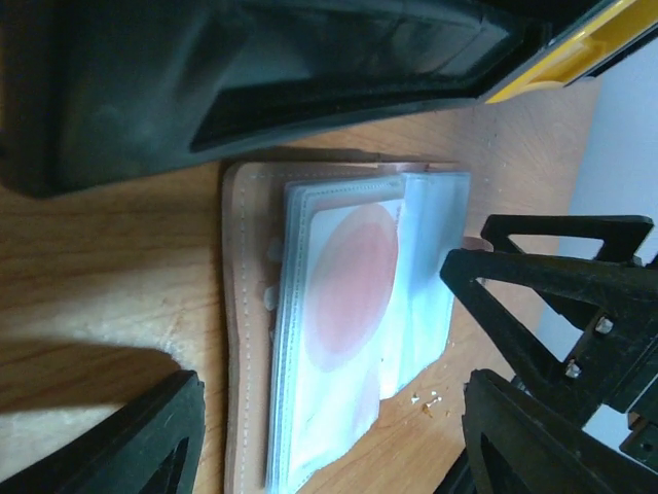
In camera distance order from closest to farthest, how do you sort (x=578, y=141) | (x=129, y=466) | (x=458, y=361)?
(x=129, y=466) → (x=458, y=361) → (x=578, y=141)

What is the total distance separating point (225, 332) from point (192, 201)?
0.04 meters

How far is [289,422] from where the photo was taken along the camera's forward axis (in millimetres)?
113

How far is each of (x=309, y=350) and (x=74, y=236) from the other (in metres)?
0.07

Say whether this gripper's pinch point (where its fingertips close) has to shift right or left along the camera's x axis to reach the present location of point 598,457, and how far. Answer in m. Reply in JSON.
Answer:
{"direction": "right", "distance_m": 0.037}

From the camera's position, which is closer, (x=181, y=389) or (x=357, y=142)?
(x=181, y=389)

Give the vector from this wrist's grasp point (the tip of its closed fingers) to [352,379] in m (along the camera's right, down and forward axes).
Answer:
(0.008, 0.009, 0.040)

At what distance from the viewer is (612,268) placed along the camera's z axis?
13.9cm

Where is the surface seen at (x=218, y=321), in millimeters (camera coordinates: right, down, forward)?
(-27, 18, 100)

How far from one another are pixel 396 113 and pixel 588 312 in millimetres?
192

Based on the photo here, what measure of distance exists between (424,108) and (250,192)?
44 millimetres

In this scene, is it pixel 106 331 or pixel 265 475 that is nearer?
pixel 106 331

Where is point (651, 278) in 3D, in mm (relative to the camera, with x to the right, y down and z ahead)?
(107, 10, 131)

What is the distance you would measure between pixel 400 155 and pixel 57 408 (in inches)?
5.14

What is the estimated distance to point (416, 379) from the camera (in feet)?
0.76

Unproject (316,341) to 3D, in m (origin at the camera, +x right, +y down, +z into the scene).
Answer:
(-0.003, 0.026, 0.113)

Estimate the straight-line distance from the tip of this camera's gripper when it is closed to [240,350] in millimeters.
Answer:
25

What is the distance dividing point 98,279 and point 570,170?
592mm

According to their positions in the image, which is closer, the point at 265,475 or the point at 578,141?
the point at 265,475

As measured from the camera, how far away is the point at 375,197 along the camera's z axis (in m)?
0.12

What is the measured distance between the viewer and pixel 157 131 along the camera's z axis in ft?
0.13

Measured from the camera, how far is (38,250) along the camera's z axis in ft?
0.21

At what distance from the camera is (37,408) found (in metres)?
0.07

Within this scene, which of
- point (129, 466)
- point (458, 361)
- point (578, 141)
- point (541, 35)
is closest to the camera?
point (129, 466)

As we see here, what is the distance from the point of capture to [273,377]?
0.11 meters

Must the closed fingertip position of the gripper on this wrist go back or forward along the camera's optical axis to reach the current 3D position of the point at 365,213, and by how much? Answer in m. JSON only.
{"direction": "forward", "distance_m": 0.023}

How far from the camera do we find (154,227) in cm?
8.1
